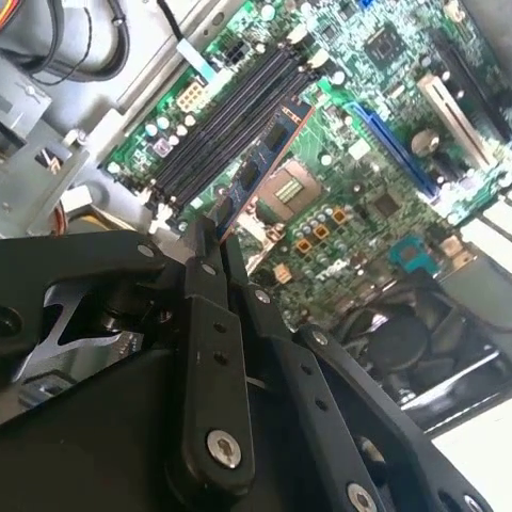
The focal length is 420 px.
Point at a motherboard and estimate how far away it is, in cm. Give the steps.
Pixel: (417, 132)
Edge pixels: (221, 33), (472, 256)
Apparent span = √((472 − 221)² + (256 − 33)²) = 336 px
Real span ≈ 25.3 cm
Distance from the camera = focal length × real span / apparent span = 420 × 25.3 / 336 = 31.6 cm
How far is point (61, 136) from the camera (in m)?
0.32
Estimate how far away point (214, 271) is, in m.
0.12
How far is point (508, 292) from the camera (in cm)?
28.1
